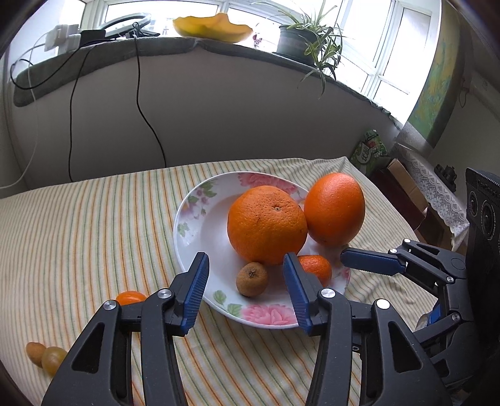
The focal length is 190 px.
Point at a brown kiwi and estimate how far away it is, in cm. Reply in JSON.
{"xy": [252, 279], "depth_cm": 13.8}
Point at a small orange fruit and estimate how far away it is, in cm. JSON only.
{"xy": [334, 205], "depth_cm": 15.5}
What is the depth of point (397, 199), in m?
0.628
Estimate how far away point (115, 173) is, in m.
0.378
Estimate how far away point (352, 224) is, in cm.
15.4
